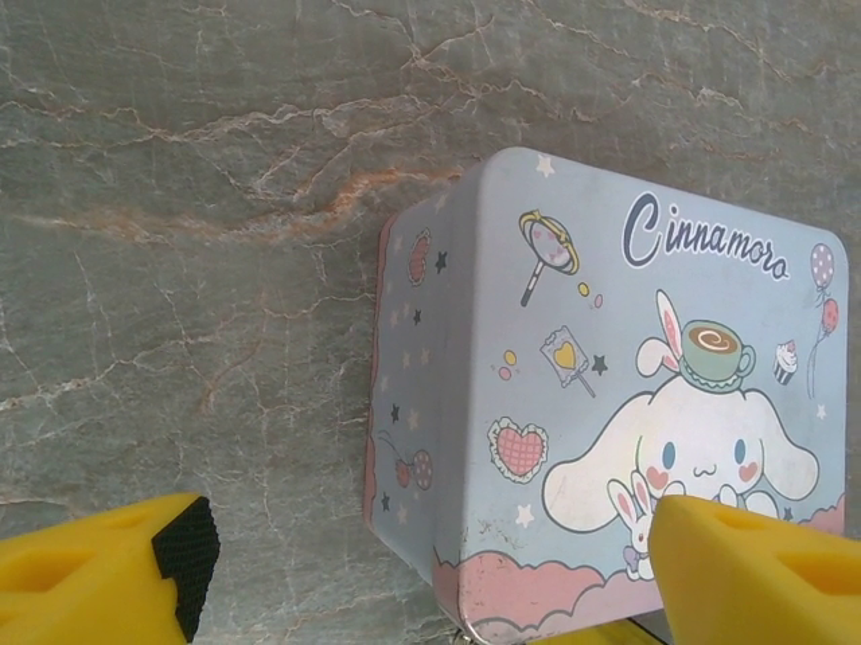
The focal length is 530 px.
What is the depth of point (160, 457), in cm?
16.6
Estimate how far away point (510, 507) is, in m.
0.13
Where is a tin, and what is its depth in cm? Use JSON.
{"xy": [538, 309], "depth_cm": 13.8}
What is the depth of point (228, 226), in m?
0.18
